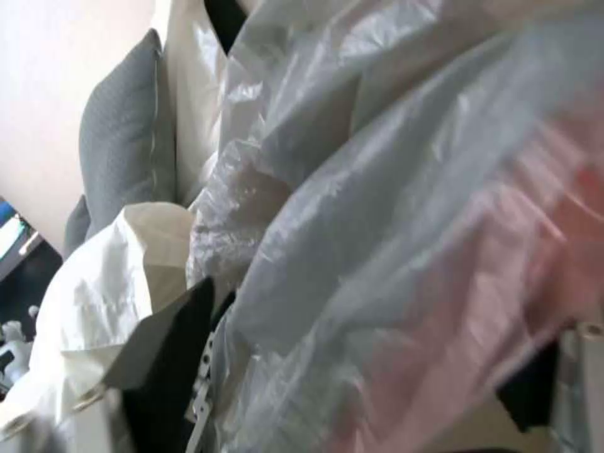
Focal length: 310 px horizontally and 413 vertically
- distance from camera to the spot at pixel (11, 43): 1263 millimeters
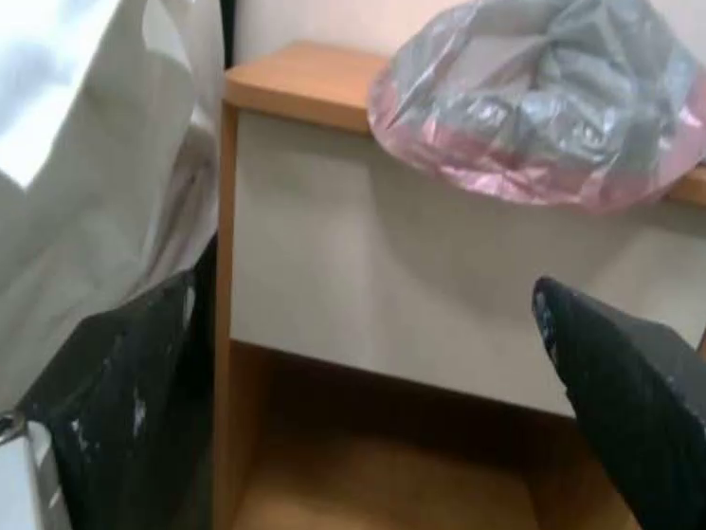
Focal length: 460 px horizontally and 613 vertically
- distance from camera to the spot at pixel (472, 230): 336 millimeters
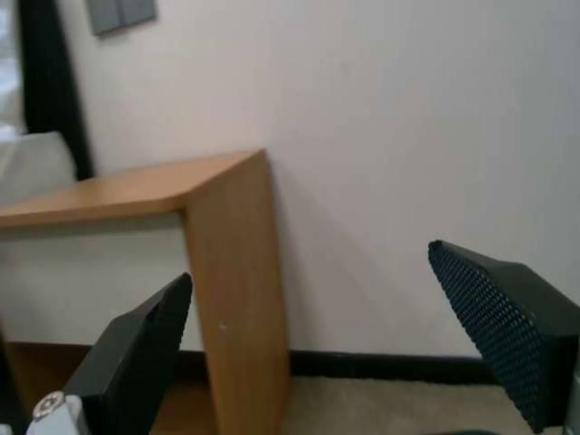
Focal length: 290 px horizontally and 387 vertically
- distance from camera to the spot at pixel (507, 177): 537 millimeters
